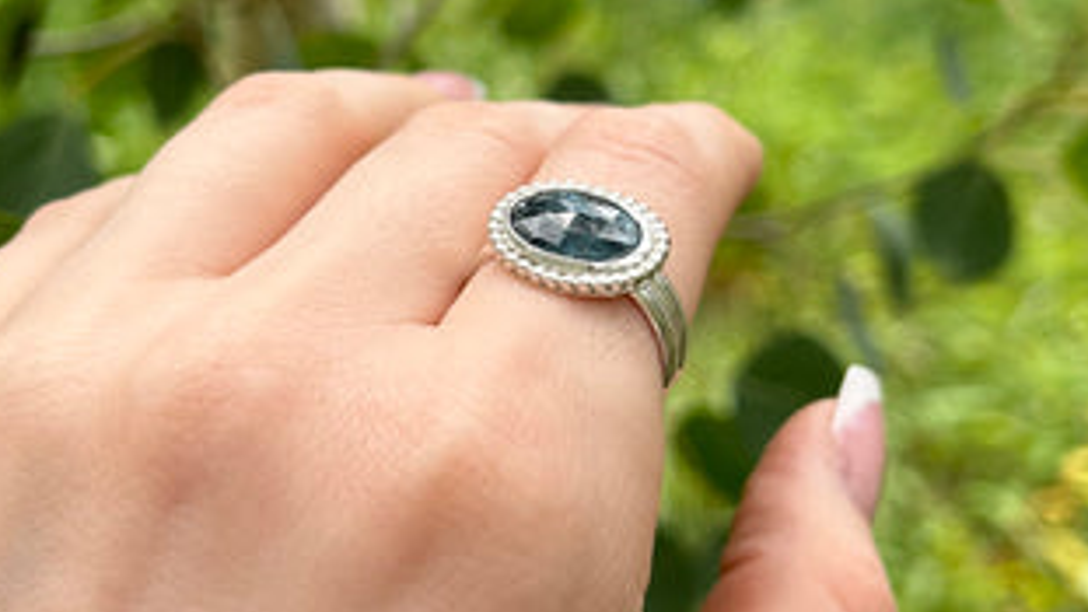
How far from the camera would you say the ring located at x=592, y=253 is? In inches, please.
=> 7.0 in
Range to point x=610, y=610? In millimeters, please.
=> 162 mm
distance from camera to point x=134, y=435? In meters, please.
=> 0.166 m
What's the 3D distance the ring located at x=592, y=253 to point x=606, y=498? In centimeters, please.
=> 2.3 cm
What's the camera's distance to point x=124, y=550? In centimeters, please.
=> 16.4 cm
